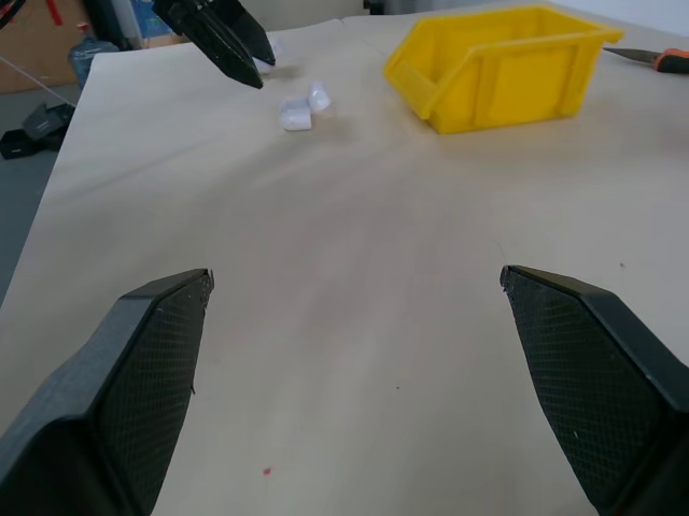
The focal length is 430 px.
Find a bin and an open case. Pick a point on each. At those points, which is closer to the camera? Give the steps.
Bin: pixel (495, 65), depth ≈ 35.7 cm
Open case: pixel (303, 108), depth ≈ 42.4 cm
Comparison: 35.7 < 42.4
Answer: bin
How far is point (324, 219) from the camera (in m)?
0.303
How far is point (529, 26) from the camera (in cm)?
45.5
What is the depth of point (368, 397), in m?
0.196
